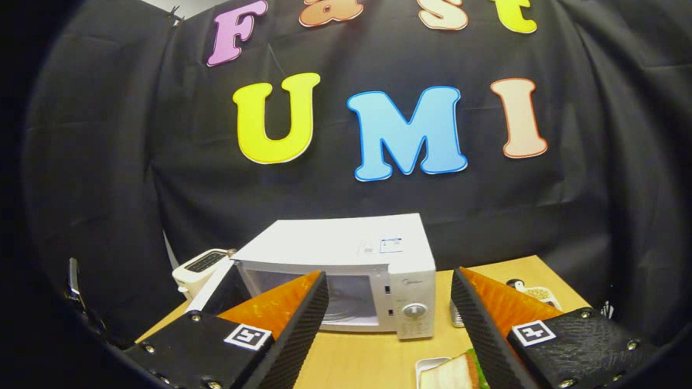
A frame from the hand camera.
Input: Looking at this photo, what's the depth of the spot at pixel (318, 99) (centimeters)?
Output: 71.0 cm
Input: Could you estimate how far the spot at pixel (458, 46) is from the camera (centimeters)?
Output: 61.3 cm
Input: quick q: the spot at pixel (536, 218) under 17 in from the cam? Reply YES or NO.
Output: NO
